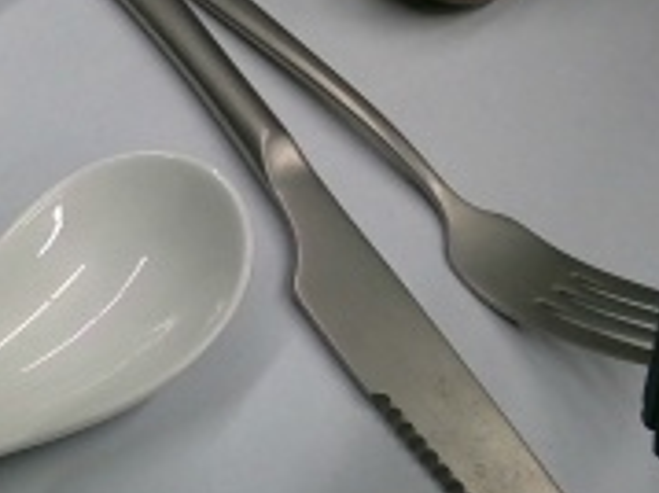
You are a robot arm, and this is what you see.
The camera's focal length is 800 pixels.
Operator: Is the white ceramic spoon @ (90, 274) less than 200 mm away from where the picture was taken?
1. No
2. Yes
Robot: 2
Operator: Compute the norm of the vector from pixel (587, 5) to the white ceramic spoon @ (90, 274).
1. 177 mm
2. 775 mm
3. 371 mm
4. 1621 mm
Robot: 1
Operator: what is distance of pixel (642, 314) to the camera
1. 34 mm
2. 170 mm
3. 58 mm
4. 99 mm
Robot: 2
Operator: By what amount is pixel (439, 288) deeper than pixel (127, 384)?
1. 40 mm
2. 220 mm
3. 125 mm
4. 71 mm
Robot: 1
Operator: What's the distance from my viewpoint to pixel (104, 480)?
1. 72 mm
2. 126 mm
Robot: 2
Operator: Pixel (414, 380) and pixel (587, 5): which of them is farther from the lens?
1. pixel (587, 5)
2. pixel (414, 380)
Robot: 1
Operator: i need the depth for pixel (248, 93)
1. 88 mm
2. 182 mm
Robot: 2
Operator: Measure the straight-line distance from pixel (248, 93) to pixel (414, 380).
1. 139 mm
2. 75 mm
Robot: 2
